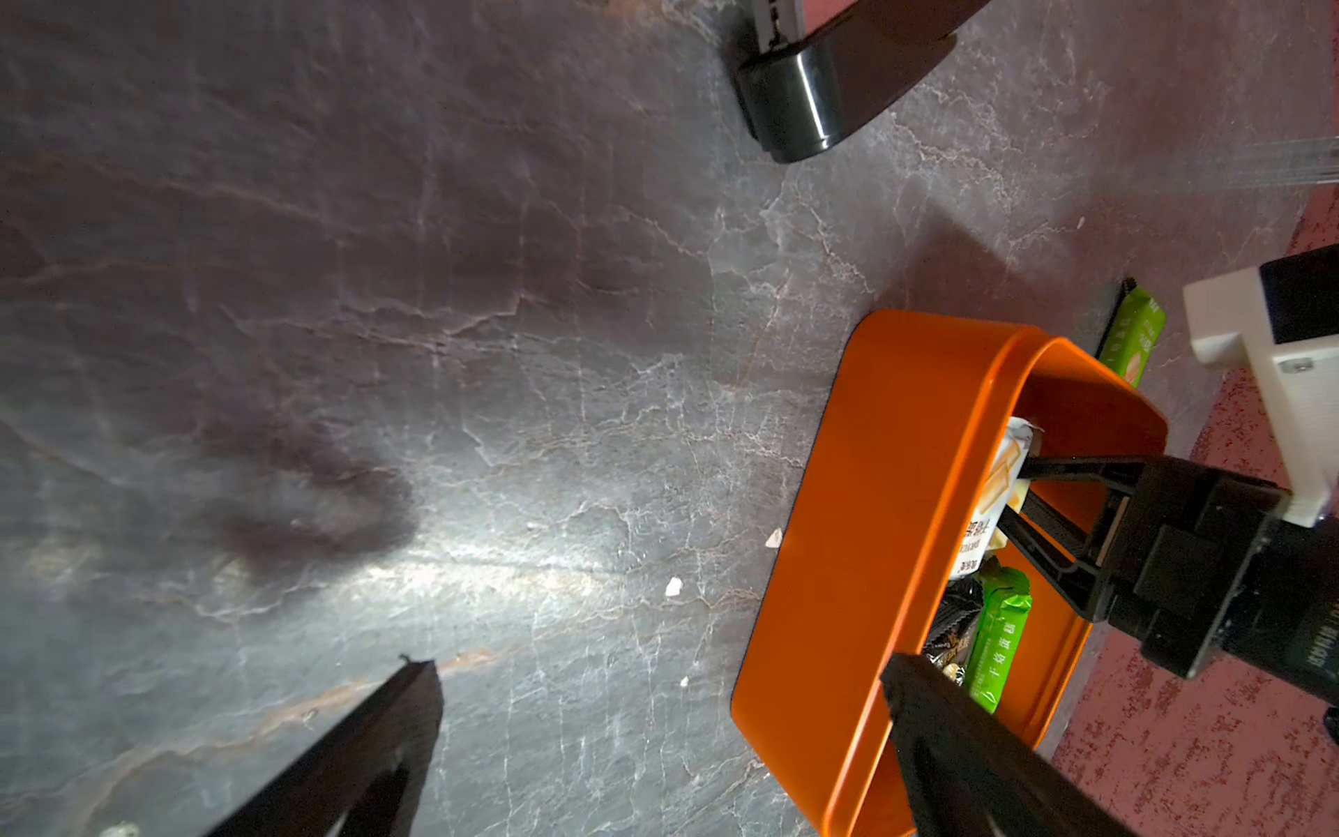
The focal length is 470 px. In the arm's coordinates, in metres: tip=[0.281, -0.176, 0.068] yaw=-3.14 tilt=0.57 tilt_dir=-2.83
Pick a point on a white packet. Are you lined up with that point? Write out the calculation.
White packet: pixel (1011, 457)
Going straight down, the gripper lands at: (566, 542)
Error right in the picture: about 0.188 m
Error up in the picture: about 0.000 m
Picture right, in the arm's axes = (cos(yaw), sin(yaw)) = (cos(-3.14), sin(-3.14)) = (-1.000, -0.002)
Picture up, in the arm's axes = (-sin(yaw), cos(yaw)) = (0.002, -1.000)
Move = error right * picture right + error up * picture up = 0.188 * (-1.000, -0.002) + 0.000 * (0.002, -1.000) = (-0.188, 0.000) m
Target = tip + move = (0.281, -0.176) + (-0.188, 0.000) = (0.093, -0.176) m
Distance to move = sqrt((-0.188)^2 + 0.000^2) = 0.188 m
Lined up (within 0.02 m)? 0.188 >= 0.02, so no
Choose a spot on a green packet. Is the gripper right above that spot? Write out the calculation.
Green packet: pixel (1006, 582)
Going straight down, the gripper lands at: (566, 542)
Error right in the picture: about 0.224 m
Error up in the picture: about -0.075 m
Picture right, in the arm's axes = (cos(yaw), sin(yaw)) = (cos(-3.14), sin(-3.14)) = (-1.000, -0.002)
Picture up, in the arm's axes = (-sin(yaw), cos(yaw)) = (0.002, -1.000)
Move = error right * picture right + error up * picture up = 0.224 * (-1.000, -0.002) + (-0.075) * (0.002, -1.000) = (-0.224, 0.075) m
Target = tip + move = (0.281, -0.176) + (-0.224, 0.075) = (0.057, -0.101) m
Distance to move = sqrt((-0.224)^2 + 0.075^2) = 0.236 m
Lined up (within 0.02 m)? 0.236 >= 0.02, so no
